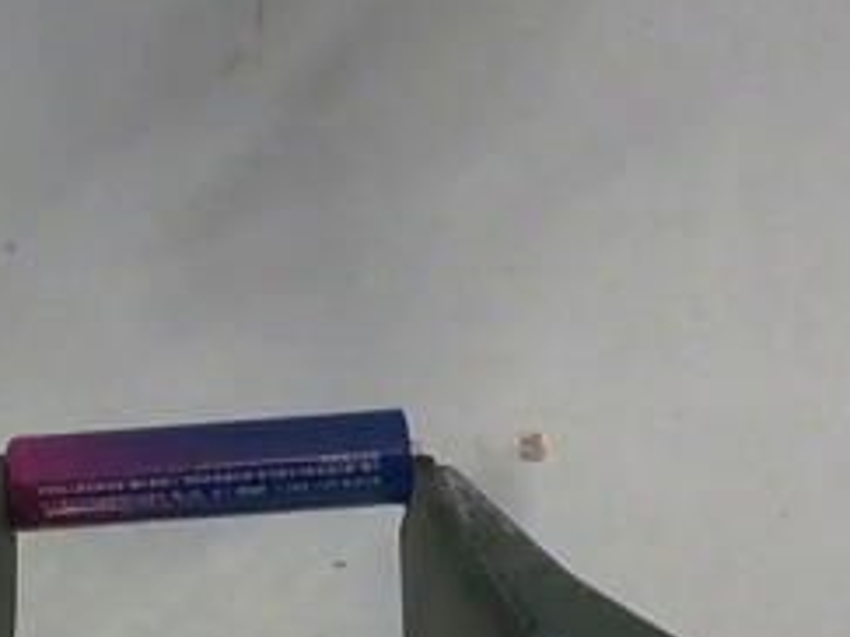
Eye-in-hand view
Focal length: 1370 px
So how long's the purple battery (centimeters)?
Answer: about 4.2 cm
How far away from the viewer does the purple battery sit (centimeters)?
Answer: about 14.4 cm
